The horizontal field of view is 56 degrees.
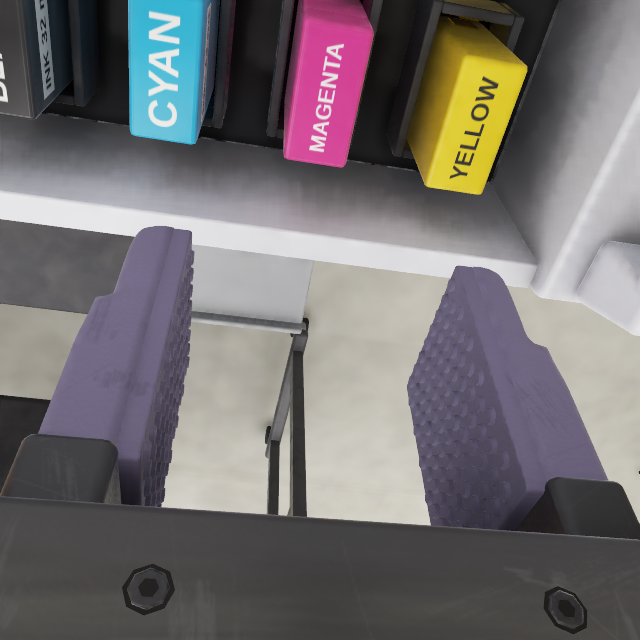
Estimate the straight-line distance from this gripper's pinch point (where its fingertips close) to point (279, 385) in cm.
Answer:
151.7

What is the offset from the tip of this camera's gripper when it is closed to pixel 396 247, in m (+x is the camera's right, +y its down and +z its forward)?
(0.032, -0.028, 0.107)

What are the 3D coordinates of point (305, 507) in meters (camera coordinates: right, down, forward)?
(-0.026, 0.342, 1.103)

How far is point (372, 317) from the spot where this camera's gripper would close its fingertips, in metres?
1.38

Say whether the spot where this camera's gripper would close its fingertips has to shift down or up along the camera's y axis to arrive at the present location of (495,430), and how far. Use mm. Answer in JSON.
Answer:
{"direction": "down", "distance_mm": 18}

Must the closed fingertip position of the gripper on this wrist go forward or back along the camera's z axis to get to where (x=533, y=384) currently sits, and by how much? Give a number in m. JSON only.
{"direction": "back", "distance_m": 0.033}

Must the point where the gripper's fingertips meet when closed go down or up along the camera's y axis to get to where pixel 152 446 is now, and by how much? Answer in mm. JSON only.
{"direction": "down", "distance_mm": 19}

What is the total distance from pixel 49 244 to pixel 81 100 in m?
0.64

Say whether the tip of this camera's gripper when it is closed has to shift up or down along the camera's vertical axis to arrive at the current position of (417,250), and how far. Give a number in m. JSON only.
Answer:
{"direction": "up", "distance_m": 0.027}

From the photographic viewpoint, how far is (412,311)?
1495mm

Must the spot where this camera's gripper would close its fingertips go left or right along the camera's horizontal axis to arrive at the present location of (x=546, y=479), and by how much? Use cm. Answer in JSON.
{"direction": "right", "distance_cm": 3.4}

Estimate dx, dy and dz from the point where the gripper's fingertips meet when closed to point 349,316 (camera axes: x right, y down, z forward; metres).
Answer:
(0.075, -0.008, 1.366)

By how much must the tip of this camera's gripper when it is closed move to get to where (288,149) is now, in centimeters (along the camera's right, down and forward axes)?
(-1.0, -6.2, 9.2)

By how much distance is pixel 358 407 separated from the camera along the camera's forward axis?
5.572ft

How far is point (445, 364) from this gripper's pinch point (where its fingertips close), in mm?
30

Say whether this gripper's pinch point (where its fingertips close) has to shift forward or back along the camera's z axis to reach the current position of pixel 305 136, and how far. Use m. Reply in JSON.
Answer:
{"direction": "forward", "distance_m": 0.089}

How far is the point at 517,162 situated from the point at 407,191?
0.05m

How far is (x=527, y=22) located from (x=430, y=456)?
0.713 feet

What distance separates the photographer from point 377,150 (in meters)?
0.29

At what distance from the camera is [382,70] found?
0.27m
